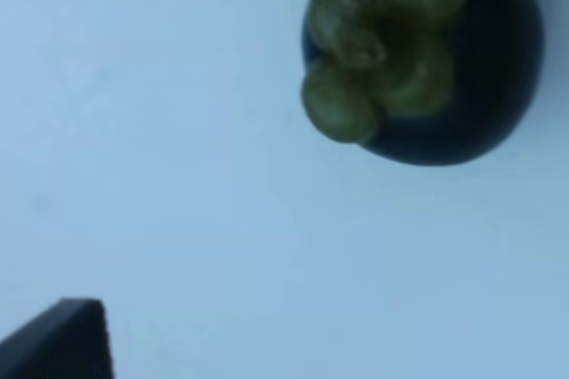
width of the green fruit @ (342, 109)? Somewhere near 21 mm.
